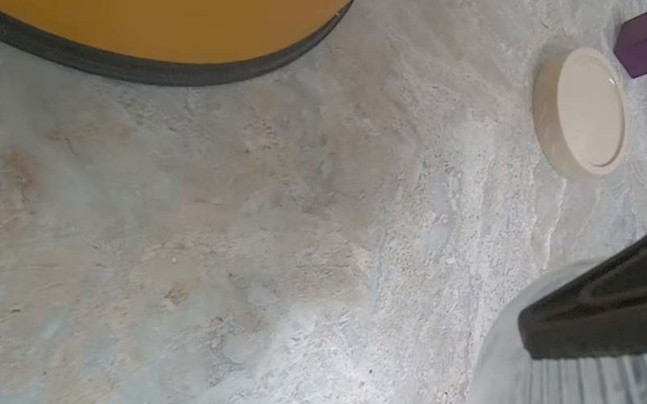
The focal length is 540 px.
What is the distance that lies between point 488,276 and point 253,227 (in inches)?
5.47

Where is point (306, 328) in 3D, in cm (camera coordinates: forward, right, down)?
(24.5, -0.6, 5.4)

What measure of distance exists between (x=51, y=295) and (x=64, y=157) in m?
0.045

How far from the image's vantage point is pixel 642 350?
0.279ft

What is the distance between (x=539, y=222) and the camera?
0.324 m

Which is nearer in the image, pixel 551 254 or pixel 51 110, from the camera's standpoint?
pixel 51 110

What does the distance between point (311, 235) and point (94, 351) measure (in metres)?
0.093

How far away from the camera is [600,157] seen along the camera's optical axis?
0.347 metres

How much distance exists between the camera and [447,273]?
28.5 cm

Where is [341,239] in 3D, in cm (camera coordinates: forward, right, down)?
(25.9, 1.0, 1.8)

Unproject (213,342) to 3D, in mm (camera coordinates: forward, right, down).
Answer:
(227, -42, 54)

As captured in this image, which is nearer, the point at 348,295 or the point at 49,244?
the point at 49,244

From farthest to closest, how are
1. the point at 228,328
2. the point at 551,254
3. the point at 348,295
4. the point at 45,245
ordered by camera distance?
1. the point at 551,254
2. the point at 348,295
3. the point at 228,328
4. the point at 45,245

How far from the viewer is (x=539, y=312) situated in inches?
3.98

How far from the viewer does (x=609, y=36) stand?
1.253 ft

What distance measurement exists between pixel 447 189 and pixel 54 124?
0.577 ft

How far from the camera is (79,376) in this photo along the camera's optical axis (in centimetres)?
20.7

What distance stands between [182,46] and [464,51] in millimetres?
165

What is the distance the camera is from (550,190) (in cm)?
33.2

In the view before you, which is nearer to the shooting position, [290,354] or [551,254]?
[290,354]

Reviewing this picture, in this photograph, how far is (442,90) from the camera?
298 mm

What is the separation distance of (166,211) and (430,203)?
0.129 meters

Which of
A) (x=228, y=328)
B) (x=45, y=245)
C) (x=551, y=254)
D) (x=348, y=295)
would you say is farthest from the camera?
(x=551, y=254)
